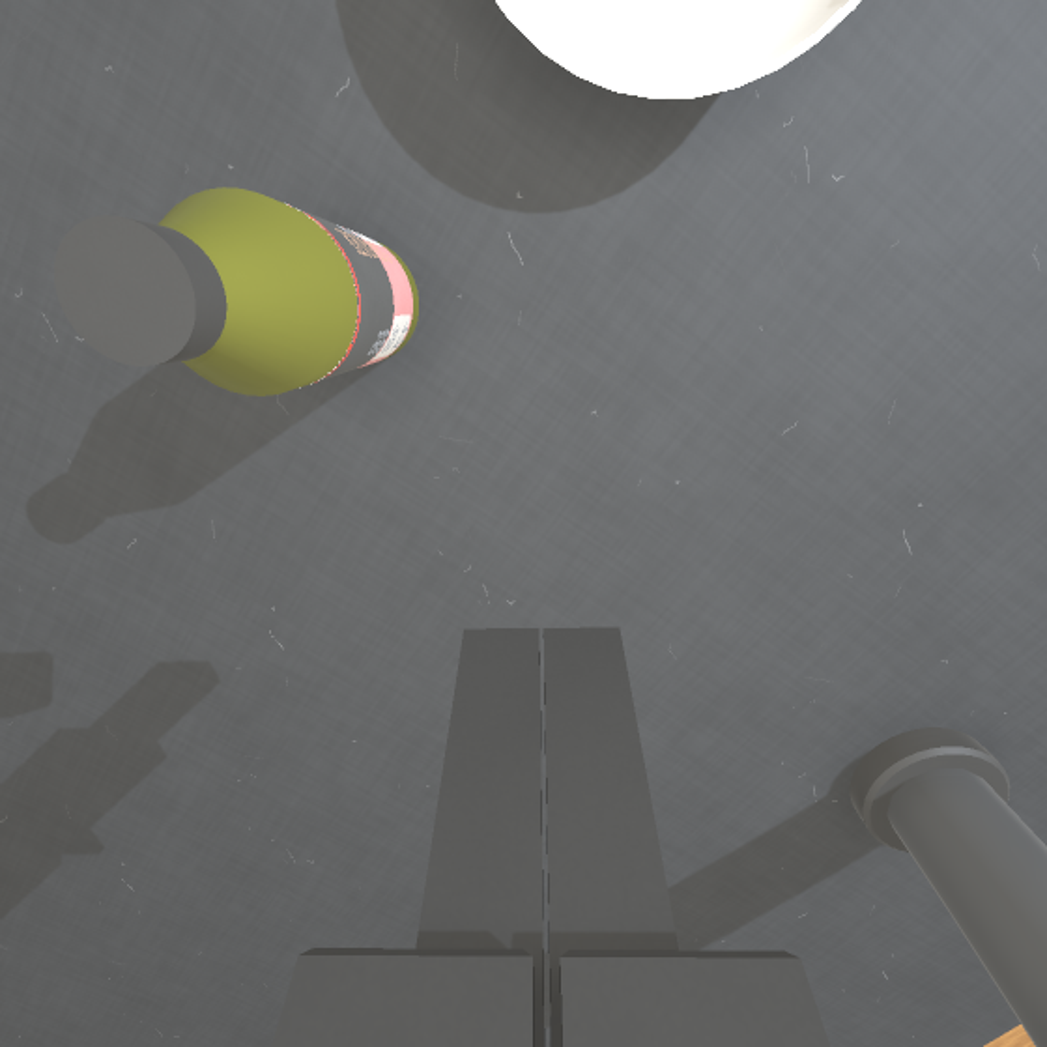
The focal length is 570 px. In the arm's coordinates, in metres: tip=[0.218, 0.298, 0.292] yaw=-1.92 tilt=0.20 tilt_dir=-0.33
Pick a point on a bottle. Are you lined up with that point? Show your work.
Bottle: at (247, 292)
Spot straight below the gripper: (540, 432)
Error right in the picture ≈ -0.073 m
Error up in the picture ≈ 0.068 m
Picture right, in the arm's axes = (cos(yaw), sin(yaw)) = (cos(-1.92), sin(-1.92)) = (-0.342, -0.940)
Picture up, in the arm's axes = (-sin(yaw), cos(yaw)) = (0.940, -0.342)
Move = error right × picture right + error up × picture up = -0.073 × (-0.342, -0.940) + 0.068 × (0.940, -0.342) = (0.089, 0.045) m
New position = tip + move = (0.218, 0.298) + (0.089, 0.045) = (0.307, 0.343) m
Length of the move = √(0.089² + 0.045²) = 0.100 m
Lined up (within 0.02 m)? 0.100 ≥ 0.02, so no
